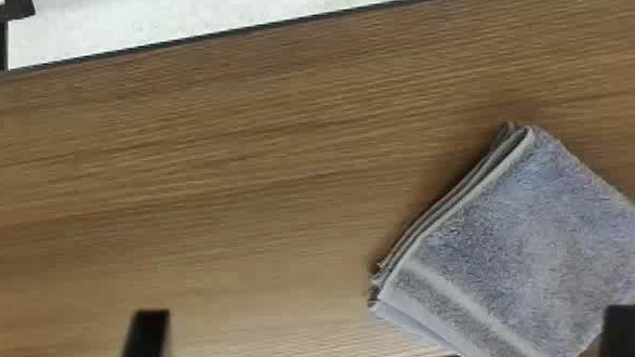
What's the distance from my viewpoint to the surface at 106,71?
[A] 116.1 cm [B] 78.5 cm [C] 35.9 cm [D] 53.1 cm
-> [D] 53.1 cm
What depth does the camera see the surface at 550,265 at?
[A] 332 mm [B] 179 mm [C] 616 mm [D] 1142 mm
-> [C] 616 mm
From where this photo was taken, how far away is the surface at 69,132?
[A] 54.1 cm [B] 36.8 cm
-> [A] 54.1 cm
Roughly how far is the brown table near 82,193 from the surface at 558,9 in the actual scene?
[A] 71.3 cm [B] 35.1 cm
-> [B] 35.1 cm
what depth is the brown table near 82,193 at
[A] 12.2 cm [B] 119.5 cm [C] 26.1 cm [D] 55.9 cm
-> [D] 55.9 cm
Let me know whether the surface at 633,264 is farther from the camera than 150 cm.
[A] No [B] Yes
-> [A] No
